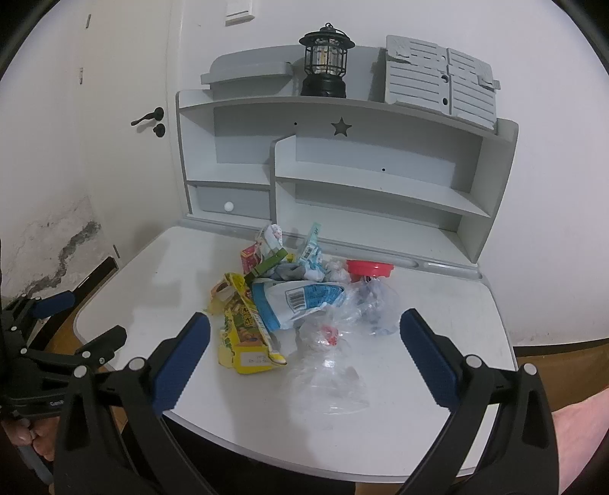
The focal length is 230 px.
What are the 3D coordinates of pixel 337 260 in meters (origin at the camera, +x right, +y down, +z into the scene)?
(0.060, 0.020, 0.443)

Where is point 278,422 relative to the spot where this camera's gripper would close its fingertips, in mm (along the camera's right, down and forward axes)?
(-31, 151, 76)

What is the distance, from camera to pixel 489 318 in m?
0.315

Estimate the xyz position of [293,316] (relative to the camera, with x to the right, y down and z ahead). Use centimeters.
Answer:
(-1.5, 8.3, 28.8)

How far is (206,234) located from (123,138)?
725mm

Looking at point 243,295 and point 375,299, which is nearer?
point 243,295

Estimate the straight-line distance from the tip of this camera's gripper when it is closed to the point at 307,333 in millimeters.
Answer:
152

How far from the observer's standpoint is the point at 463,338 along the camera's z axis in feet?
0.944

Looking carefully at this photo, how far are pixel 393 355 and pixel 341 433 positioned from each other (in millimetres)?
128

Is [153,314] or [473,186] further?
[473,186]

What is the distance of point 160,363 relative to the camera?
0.209ft

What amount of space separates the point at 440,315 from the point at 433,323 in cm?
2.6

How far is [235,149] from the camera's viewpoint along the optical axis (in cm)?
59.9

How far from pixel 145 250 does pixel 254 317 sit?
36.9cm

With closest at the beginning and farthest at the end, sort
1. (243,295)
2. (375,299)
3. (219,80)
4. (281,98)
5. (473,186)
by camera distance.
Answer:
1. (243,295)
2. (375,299)
3. (281,98)
4. (219,80)
5. (473,186)

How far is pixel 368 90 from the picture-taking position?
1.409 feet

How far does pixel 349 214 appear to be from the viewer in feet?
1.973

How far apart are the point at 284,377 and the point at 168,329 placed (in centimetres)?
18.7

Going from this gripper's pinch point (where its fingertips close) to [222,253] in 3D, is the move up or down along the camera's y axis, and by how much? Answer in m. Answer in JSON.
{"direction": "up", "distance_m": 0.031}

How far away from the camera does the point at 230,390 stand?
0.759 ft

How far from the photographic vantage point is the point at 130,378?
0.175 ft

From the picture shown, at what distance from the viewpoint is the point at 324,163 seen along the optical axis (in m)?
0.560

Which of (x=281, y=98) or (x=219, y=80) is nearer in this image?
(x=281, y=98)

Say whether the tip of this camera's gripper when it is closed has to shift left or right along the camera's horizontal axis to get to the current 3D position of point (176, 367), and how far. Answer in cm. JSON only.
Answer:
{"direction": "left", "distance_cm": 5.0}

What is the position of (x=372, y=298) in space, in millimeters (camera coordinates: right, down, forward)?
(95, 69, 321)

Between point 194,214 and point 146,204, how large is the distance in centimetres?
50.1

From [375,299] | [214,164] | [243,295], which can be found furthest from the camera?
[214,164]
